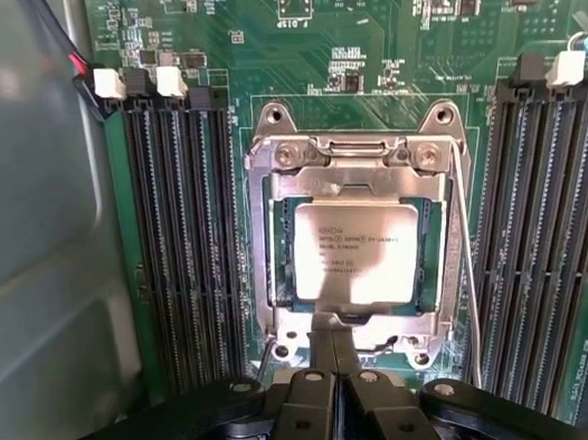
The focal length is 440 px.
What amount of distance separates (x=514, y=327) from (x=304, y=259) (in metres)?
0.082

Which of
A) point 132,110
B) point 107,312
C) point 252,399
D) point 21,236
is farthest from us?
point 107,312

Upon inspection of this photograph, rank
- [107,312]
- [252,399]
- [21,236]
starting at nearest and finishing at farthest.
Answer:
[252,399]
[21,236]
[107,312]

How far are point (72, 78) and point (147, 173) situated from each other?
39 millimetres

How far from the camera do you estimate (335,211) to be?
151 mm

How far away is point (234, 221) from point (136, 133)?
0.151ft

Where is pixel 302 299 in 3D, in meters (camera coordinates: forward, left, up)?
(0.164, -0.003, -0.030)

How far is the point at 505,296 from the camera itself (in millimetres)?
157

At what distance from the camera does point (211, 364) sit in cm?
18.7

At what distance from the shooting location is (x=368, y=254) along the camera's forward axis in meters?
0.154

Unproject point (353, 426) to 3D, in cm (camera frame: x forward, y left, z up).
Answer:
(10.1, -1.4, -4.8)

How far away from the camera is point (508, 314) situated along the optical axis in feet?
0.524

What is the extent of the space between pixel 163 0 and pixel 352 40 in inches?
2.48

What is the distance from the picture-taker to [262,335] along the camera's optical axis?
18.0 centimetres

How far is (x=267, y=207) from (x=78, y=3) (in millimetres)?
92

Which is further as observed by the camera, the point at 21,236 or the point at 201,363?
the point at 201,363

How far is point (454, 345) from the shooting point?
17.0 cm

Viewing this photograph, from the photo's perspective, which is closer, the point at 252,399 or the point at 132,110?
the point at 252,399

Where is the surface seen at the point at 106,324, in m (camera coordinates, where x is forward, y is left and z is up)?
(0.174, 0.074, -0.041)

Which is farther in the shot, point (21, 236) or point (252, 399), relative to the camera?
point (21, 236)

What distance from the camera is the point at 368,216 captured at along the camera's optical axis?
0.149 metres

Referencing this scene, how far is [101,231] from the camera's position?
0.164 meters

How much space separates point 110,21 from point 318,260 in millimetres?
108
